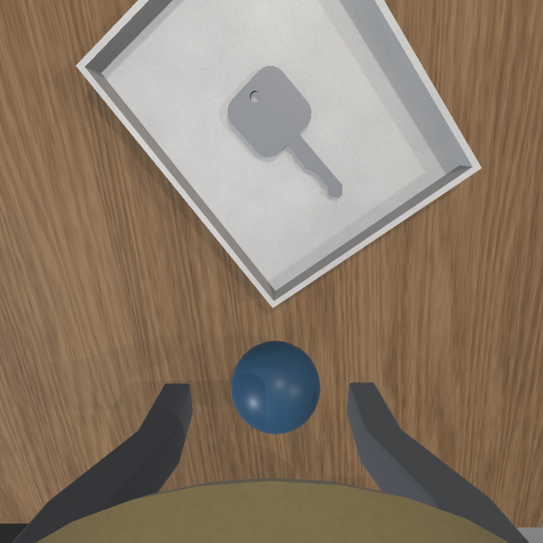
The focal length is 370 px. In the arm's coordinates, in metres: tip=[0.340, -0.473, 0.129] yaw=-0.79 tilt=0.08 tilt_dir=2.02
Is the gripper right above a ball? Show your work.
Ball: at (275, 387)
Spot straight below the gripper: (280, 308)
Error right in the picture ≈ 0.000 m
Error up in the picture ≈ -0.018 m
Picture right, in the arm's axes = (cos(yaw), sin(yaw)) = (cos(-0.79), sin(-0.79)) = (0.704, -0.710)
Picture up, in the arm's axes = (-sin(yaw), cos(yaw)) = (0.710, 0.704)
Move = error right × picture right + error up × picture up = 0.000 × (0.704, -0.710) + (-0.018) × (0.710, 0.704) = (-0.013, -0.013) m
Target = tip + move = (0.340, -0.473) + (-0.013, -0.013) = (0.327, -0.486) m
Length of the move = √((-0.013)² + (-0.013)²) = 0.018 m
Lined up (within 0.02 m)? 0.018 < 0.02, so yes
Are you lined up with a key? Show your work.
Key: at (277, 121)
Spot straight below the gripper: (280, 308)
Error right in the picture ≈ -0.001 m
Error up in the picture ≈ 0.081 m
Picture right, in the arm's axes = (cos(yaw), sin(yaw)) = (cos(-0.79), sin(-0.79)) = (0.704, -0.710)
Picture up, in the arm's axes = (-sin(yaw), cos(yaw)) = (0.710, 0.704)
Move = error right × picture right + error up × picture up = -0.001 × (0.704, -0.710) + 0.081 × (0.710, 0.704) = (0.057, 0.058) m
Target = tip + move = (0.340, -0.473) + (0.057, 0.058) = (0.397, -0.415) m
Length of the move = √(0.057² + 0.058²) = 0.081 m
Lined up (within 0.02 m)? 0.081 ≥ 0.02, so no
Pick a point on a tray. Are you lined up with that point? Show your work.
Tray: at (349, 128)
Spot straight below the gripper: (280, 308)
Error right in the picture ≈ 0.027 m
Error up in the picture ≈ 0.079 m
Picture right, in the arm's axes = (cos(yaw), sin(yaw)) = (cos(-0.79), sin(-0.79)) = (0.704, -0.710)
Picture up, in the arm's axes = (-sin(yaw), cos(yaw)) = (0.710, 0.704)
Move = error right × picture right + error up × picture up = 0.027 × (0.704, -0.710) + 0.079 × (0.710, 0.704) = (0.075, 0.036) m
Target = tip + move = (0.340, -0.473) + (0.075, 0.036) = (0.415, -0.437) m
Length of the move = √(0.075² + 0.036²) = 0.083 m
Lined up (within 0.02 m)? 0.083 ≥ 0.02, so no
